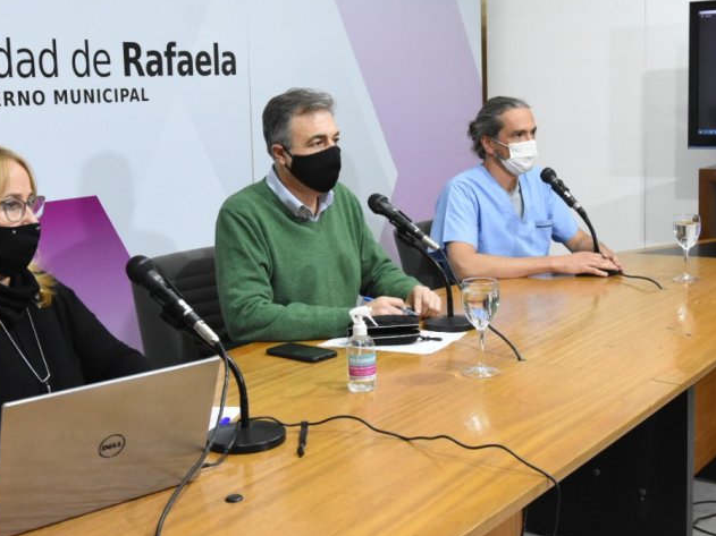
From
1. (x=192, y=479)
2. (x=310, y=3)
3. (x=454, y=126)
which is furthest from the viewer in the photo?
(x=454, y=126)

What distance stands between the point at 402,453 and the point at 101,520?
0.49 metres

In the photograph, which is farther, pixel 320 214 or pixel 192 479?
pixel 320 214

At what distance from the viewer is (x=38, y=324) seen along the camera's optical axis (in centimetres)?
214

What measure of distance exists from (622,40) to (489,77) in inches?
28.6

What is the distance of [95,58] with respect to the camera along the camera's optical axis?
133 inches

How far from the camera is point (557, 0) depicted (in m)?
4.99

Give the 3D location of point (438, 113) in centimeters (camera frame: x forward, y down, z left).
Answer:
(492, -73, -38)

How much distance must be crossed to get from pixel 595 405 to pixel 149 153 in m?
2.10

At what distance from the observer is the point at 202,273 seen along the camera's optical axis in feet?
9.86

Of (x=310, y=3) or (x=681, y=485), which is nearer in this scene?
(x=681, y=485)

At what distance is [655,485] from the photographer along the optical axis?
2727 mm

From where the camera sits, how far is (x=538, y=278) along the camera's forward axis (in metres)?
3.34

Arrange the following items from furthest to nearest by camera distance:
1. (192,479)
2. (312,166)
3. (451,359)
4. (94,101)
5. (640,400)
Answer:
(94,101) > (312,166) > (451,359) > (640,400) > (192,479)

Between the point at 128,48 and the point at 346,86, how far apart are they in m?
1.15

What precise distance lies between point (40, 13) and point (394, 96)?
1.83 meters

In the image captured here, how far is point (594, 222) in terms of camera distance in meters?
5.04

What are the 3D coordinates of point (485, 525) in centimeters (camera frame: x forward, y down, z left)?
(144, 36, -18)

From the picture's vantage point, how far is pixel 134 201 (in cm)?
353

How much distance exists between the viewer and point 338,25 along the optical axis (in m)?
4.33

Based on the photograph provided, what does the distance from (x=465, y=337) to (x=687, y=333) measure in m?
0.53

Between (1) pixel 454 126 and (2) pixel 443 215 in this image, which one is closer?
(2) pixel 443 215

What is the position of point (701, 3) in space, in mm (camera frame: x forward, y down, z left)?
(4290, -1096, -1424)
